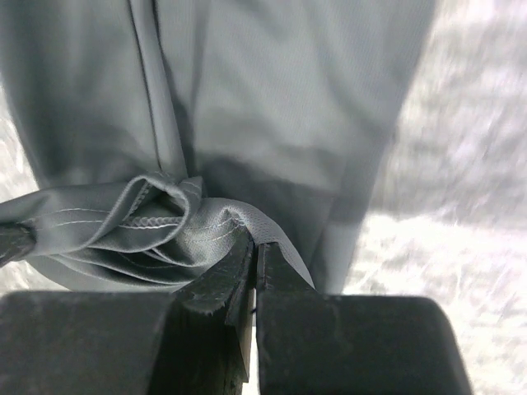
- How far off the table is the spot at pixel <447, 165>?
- It's 0.0cm up.
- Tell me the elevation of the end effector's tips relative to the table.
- I'd estimate 3.8cm.
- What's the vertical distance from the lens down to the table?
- It's 15.8cm up.
